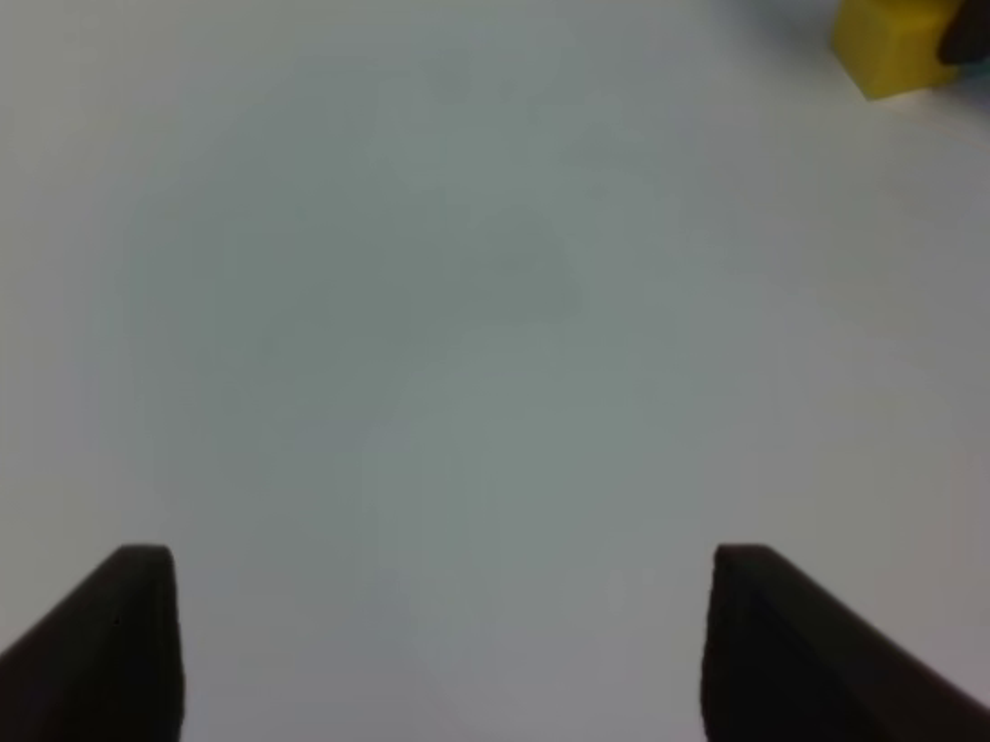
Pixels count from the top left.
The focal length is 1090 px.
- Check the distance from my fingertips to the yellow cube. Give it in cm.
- The straight-line distance between the gripper tips and the yellow cube is 42.1 cm.
